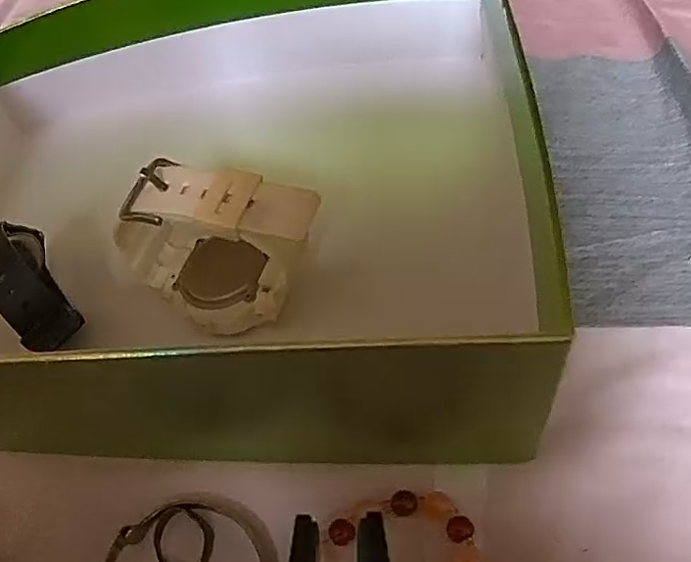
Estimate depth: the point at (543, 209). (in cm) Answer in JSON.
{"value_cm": 14.0}
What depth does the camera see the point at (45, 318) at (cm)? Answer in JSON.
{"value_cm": 19.0}
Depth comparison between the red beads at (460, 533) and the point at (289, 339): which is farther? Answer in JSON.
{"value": "point at (289, 339)"}
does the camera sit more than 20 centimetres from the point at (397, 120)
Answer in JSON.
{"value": true}
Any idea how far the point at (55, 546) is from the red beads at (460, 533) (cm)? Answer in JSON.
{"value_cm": 13.7}
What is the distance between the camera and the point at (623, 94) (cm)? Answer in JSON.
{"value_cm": 25.4}
